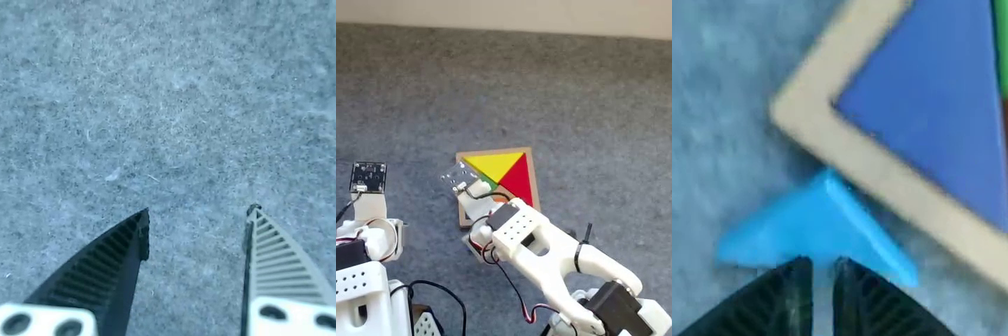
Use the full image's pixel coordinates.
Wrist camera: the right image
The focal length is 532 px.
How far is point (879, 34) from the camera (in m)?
0.107
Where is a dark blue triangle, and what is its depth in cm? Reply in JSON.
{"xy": [939, 90], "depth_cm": 10.7}
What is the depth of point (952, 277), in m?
0.127
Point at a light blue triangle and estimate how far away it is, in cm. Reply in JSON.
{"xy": [815, 233], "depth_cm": 11.6}
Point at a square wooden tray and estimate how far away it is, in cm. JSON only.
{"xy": [878, 9], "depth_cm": 10.5}
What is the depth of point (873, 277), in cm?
11.6
